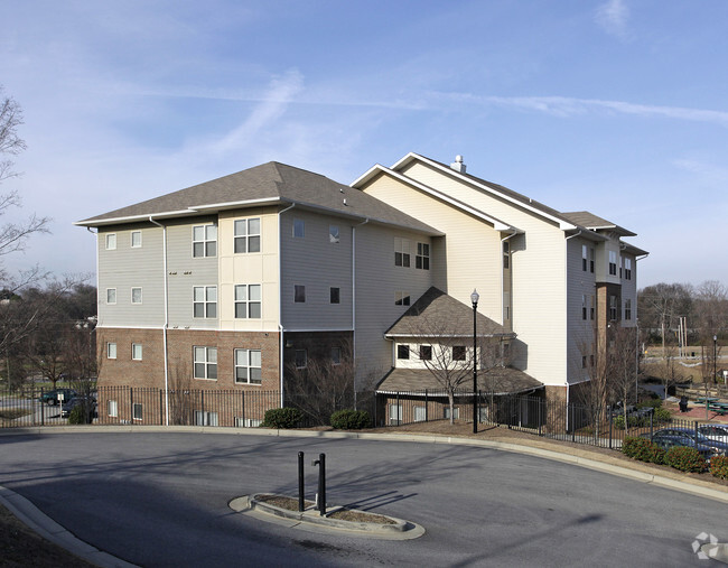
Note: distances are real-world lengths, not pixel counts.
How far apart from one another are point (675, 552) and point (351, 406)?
61.0ft

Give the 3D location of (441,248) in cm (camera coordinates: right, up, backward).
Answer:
(449, 207, -3453)

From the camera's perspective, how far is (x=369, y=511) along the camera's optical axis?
10.7 m

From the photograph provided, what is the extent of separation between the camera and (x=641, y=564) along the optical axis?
8.84 metres

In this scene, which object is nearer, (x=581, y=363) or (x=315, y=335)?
(x=315, y=335)

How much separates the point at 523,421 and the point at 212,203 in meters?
19.0

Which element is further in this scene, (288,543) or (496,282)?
(496,282)

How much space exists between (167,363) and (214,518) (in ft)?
68.3

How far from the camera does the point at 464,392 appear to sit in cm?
2745

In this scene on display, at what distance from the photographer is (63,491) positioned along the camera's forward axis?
11727 millimetres

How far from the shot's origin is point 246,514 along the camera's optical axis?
10328 millimetres

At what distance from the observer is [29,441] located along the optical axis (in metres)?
18.2

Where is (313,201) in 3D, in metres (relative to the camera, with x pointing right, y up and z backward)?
(-2.28, 3.70, -26.78)

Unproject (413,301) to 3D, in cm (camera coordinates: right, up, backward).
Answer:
(280, -101, -3362)

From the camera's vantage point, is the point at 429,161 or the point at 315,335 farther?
the point at 429,161

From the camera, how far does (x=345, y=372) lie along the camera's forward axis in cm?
2733

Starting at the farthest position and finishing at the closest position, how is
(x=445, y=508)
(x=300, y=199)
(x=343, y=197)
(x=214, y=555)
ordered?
1. (x=343, y=197)
2. (x=300, y=199)
3. (x=445, y=508)
4. (x=214, y=555)

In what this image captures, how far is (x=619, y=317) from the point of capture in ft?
133

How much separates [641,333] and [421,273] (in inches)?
1266

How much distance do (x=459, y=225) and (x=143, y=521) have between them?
26.6 metres

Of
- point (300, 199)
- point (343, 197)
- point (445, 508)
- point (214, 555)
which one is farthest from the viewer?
point (343, 197)

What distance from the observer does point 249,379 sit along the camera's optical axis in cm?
2614

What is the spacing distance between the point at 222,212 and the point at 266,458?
14.6 meters
